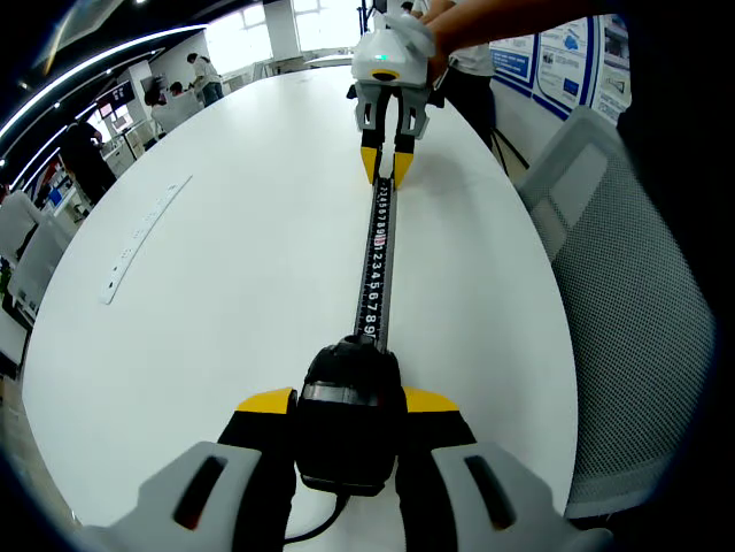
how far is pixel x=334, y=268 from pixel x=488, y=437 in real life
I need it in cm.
Best guess: 19.4 cm.
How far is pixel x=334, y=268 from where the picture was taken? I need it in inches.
That's 8.7 in.
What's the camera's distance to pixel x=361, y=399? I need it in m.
About 0.083 m from the camera.
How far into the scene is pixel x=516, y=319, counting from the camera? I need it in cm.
It's roughly 18.1 cm from the lens.
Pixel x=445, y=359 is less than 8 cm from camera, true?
no
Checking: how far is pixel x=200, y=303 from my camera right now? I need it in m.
Maybe 0.206 m.
